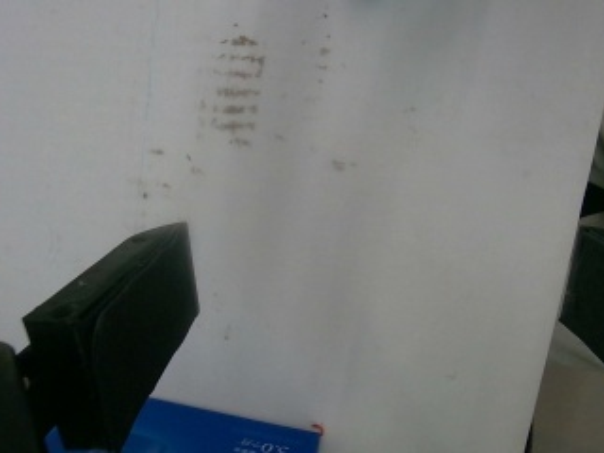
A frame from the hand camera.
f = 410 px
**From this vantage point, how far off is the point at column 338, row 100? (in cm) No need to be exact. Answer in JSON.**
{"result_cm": 27}

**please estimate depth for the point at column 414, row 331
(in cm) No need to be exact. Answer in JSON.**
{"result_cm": 27}

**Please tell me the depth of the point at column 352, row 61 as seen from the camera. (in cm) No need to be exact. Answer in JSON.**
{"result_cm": 27}

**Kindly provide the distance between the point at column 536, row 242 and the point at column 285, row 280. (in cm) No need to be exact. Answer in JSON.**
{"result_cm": 17}

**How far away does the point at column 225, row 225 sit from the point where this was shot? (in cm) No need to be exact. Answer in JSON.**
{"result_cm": 29}

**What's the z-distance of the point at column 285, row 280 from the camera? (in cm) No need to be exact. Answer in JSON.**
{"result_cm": 29}

